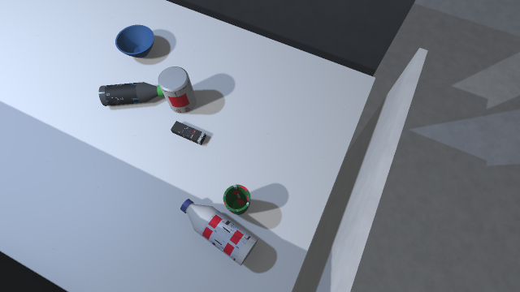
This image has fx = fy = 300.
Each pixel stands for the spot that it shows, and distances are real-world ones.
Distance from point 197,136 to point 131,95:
20.6 cm
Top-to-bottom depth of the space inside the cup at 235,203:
7.7 cm
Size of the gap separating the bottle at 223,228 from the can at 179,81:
24.6 cm
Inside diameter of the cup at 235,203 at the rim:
4.8 cm
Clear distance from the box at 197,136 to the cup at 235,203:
16.3 cm
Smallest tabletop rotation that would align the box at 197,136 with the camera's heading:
66 degrees
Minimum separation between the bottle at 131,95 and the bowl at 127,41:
8.6 cm
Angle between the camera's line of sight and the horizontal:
66 degrees
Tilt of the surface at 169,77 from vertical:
90 degrees
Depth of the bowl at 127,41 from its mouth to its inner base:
4.9 cm
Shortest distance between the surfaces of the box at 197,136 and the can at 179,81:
3.2 cm
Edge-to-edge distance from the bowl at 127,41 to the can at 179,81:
13.3 cm
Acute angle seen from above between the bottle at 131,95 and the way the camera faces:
83 degrees
